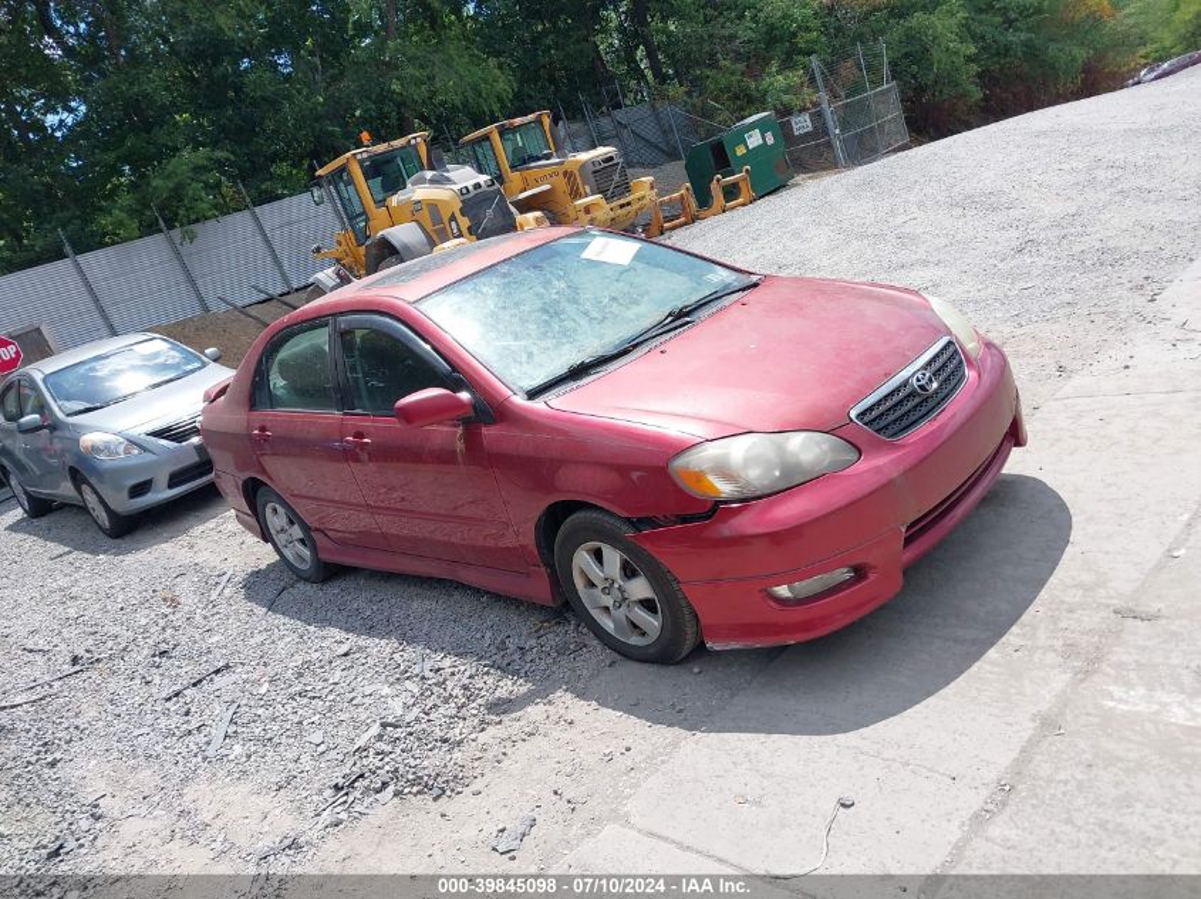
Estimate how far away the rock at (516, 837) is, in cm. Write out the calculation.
Edge pixels: (528, 815), (500, 854)
Physical span ~ 15.8 cm
Apparent span = sqrt((528 - 500)**2 + (854 - 815)**2) = 48 px
Focal length ~ 990 px
Distance from the camera = focal length * physical span / apparent span = 990 * 15.8 / 48 = 325.9 cm
